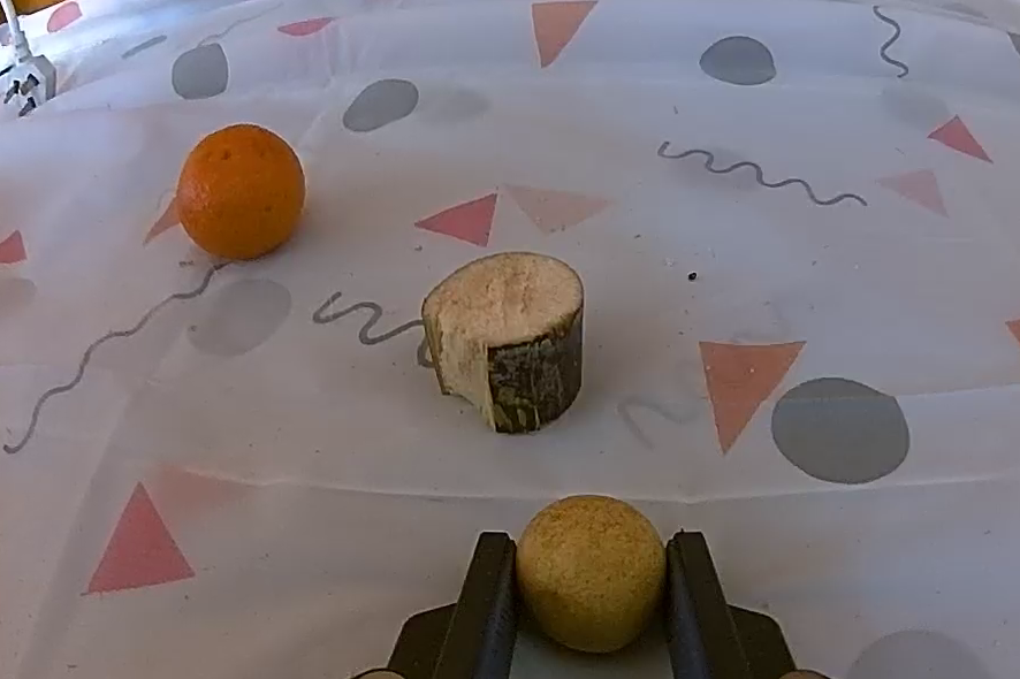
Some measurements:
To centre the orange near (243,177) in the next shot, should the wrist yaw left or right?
left
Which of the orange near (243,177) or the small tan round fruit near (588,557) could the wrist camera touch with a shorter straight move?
the small tan round fruit
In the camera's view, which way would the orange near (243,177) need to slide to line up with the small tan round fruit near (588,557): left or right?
right
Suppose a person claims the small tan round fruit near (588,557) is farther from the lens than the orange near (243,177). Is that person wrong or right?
wrong
